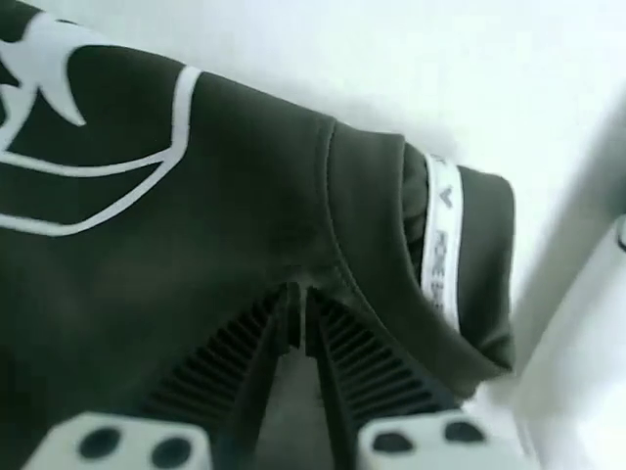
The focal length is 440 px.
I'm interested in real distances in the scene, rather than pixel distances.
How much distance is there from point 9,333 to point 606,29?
22.2cm

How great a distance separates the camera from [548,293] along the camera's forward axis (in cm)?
15.7

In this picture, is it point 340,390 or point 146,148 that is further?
point 146,148

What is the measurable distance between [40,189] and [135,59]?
0.052m

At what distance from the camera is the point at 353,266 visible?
133 mm

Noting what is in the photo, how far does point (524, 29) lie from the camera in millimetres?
146

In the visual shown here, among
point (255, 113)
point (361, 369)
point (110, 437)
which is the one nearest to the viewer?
point (110, 437)

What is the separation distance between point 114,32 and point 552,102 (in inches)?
5.73

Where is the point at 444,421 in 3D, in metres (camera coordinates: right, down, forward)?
(0.021, 0.032, 0.077)

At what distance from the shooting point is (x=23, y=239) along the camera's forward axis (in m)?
0.143

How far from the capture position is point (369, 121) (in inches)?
5.85

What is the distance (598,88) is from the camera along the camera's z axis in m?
0.148

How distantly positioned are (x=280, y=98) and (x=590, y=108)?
10.4 cm

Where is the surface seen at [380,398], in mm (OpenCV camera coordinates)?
(11, 32, 87)

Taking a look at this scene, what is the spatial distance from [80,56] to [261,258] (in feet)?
0.270

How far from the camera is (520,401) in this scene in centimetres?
15.1

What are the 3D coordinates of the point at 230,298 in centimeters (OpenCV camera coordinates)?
(-3.0, 2.0, 14.3)

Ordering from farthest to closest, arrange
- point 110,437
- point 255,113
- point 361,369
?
1. point 255,113
2. point 361,369
3. point 110,437

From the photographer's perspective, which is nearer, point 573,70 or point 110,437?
point 110,437

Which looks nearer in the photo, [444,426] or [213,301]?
[444,426]

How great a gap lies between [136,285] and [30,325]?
38mm

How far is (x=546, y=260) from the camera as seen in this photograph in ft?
0.511

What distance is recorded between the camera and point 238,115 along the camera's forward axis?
0.133m
